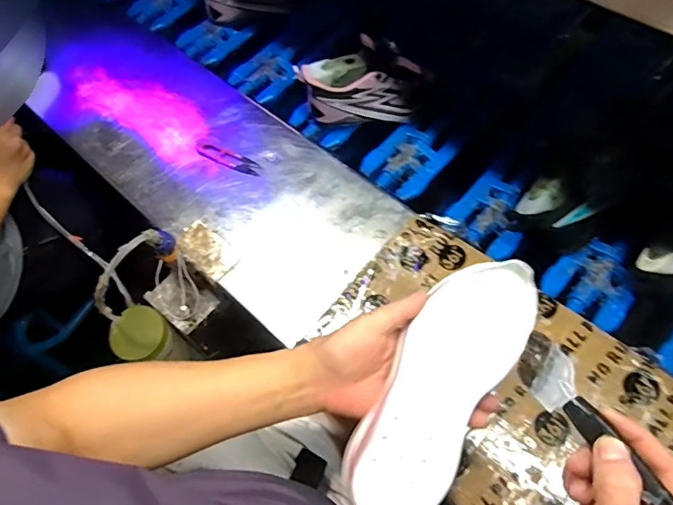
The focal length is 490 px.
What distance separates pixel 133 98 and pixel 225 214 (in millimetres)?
273

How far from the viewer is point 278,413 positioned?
43.3 centimetres

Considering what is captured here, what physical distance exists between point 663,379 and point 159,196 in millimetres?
617

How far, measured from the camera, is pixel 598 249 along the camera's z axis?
65.2 cm

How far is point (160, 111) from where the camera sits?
2.352 feet

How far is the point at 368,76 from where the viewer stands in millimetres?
669

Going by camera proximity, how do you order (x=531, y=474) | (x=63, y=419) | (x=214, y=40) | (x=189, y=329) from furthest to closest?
(x=214, y=40)
(x=189, y=329)
(x=531, y=474)
(x=63, y=419)

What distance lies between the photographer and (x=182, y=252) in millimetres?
609

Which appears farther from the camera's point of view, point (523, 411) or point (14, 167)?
point (14, 167)

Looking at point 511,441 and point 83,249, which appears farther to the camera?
point 83,249

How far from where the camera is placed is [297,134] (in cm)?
70.2

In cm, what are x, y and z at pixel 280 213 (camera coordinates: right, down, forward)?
(-7.6, -5.2, 63.3)

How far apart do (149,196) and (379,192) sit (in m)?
0.316

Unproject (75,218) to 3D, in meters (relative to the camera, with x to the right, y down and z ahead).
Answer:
(-0.459, -0.060, 0.801)

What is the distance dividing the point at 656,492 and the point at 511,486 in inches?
7.96

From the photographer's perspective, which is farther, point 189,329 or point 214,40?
point 214,40

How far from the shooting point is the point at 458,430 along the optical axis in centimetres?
42.0

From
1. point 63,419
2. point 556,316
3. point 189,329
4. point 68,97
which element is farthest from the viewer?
point 68,97

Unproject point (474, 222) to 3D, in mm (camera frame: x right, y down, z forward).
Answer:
(173, -40, 660)

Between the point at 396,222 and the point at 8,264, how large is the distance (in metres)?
0.600

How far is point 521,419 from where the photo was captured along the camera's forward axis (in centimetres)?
52.4

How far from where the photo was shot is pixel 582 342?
1.814ft

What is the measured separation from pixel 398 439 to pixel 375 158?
0.412 m
